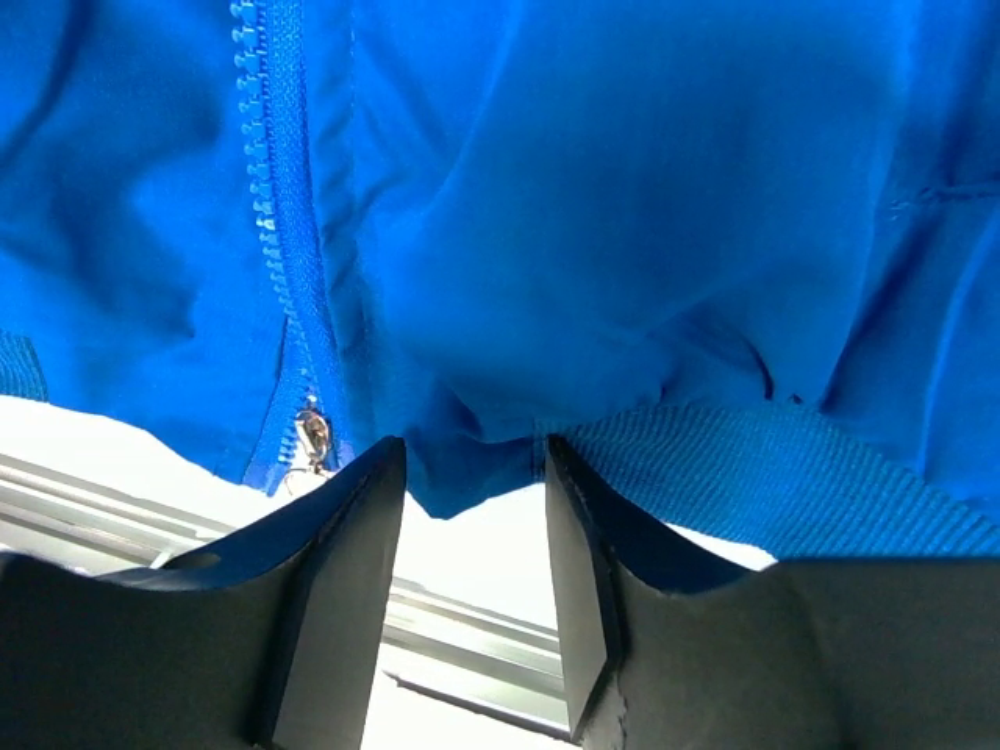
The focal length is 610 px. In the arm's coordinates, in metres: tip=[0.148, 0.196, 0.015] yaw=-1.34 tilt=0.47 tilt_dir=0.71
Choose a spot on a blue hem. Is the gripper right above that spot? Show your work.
Blue hem: pixel (471, 471)
Spot straight below the gripper: (474, 452)
Error right in the picture ≈ 0.001 m
Error up in the picture ≈ -0.002 m
Picture right, in the arm's axes = (cos(yaw), sin(yaw)) = (cos(-1.34), sin(-1.34)) = (0.229, -0.973)
Picture up, in the arm's axes = (-sin(yaw), cos(yaw)) = (0.973, 0.229)
Move = error right × picture right + error up × picture up = 0.001 × (0.229, -0.973) + (-0.002) × (0.973, 0.229) = (-0.002, -0.001) m
Goal = tip + move = (0.148, 0.196) + (-0.002, -0.001) = (0.146, 0.195) m
Distance to move = √((-0.002)² + (-0.001)²) = 0.002 m
Lined up (within 0.02 m)? 0.002 < 0.02, so yes
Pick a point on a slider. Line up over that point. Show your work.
Slider: pixel (314, 436)
Spot straight below the gripper: (474, 452)
Error right in the picture ≈ -0.044 m
Error up in the picture ≈ -0.003 m
Picture right, in the arm's axes = (cos(yaw), sin(yaw)) = (cos(-1.34), sin(-1.34)) = (0.229, -0.973)
Picture up, in the arm's axes = (-sin(yaw), cos(yaw)) = (0.973, 0.229)
Move = error right × picture right + error up × picture up = -0.044 × (0.229, -0.973) + (-0.003) × (0.973, 0.229) = (-0.013, 0.042) m
Goal = tip + move = (0.148, 0.196) + (-0.013, 0.042) = (0.135, 0.238) m
Distance to move = √((-0.013)² + 0.042²) = 0.044 m
Lined up before the move (within 0.02 m)? 0.044 ≥ 0.02, so no
